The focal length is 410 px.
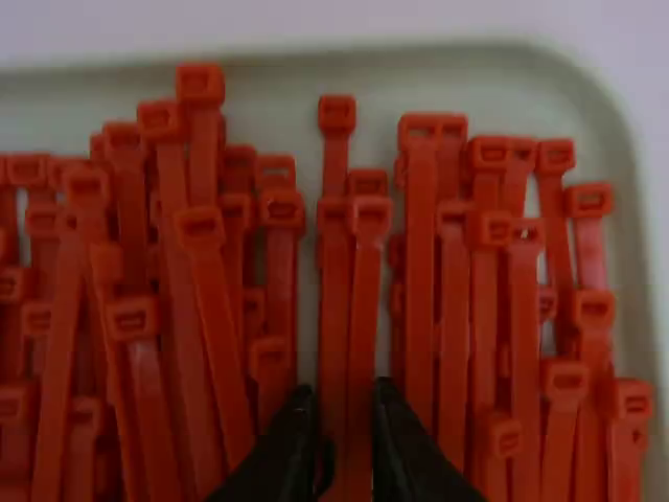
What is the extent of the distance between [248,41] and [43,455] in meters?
0.100

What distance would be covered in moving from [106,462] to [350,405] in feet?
0.174

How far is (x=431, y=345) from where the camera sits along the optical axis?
90 mm

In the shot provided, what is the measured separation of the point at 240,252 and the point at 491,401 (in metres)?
0.064

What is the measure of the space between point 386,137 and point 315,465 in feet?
0.249

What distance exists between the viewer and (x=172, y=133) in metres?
0.086

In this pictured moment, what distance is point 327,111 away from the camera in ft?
0.320

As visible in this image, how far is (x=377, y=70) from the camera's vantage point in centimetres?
9.8

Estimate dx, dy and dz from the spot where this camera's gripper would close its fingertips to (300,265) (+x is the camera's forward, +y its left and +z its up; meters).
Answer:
(0.002, 0.011, 0.032)

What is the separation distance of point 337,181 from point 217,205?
27 millimetres

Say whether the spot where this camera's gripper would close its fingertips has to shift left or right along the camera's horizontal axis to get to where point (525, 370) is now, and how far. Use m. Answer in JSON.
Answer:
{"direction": "right", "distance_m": 0.040}

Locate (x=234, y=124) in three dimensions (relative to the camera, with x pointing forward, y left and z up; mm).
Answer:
(98, 26, 31)

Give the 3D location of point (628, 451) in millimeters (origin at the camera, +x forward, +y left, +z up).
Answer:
(89, -63, -43)

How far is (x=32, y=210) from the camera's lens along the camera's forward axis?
90 mm

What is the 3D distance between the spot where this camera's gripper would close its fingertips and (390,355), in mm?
15

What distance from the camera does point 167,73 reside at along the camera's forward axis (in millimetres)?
94

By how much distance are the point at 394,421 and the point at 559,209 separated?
0.210ft

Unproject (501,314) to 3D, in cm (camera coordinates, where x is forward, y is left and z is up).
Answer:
(9.2, -3.6, -1.3)

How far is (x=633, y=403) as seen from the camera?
8.7 cm

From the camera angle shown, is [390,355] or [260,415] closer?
[260,415]

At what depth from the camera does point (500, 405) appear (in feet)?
0.299

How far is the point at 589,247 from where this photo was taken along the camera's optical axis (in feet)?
0.316
